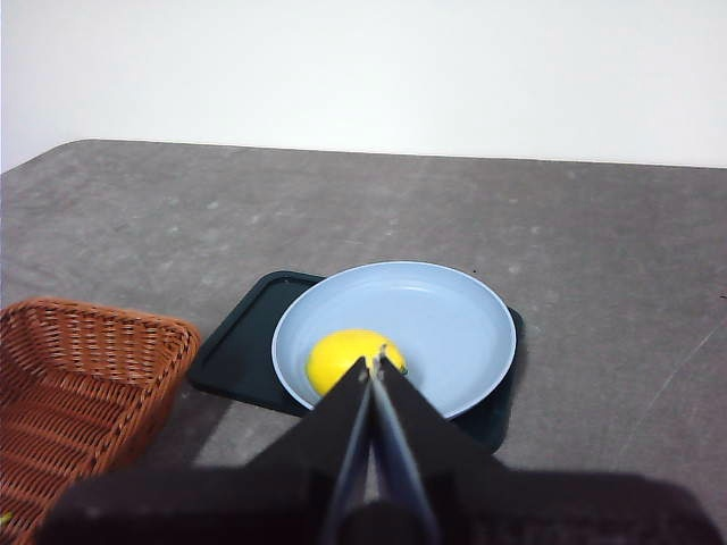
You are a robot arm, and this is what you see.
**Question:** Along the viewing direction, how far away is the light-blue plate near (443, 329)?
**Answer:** Approx. 44.9 cm

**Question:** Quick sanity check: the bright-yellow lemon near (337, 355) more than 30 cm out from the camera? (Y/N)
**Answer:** Y

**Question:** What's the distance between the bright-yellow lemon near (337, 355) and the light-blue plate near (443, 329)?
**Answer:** Approx. 11.8 cm

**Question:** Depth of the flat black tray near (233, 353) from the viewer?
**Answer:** Approx. 45.8 cm

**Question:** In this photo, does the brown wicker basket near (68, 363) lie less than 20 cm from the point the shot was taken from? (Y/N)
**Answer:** N

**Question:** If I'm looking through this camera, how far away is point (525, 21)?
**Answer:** Approx. 64.6 cm

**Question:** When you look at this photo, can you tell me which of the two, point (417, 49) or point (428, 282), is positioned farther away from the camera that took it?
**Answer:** Point (417, 49)

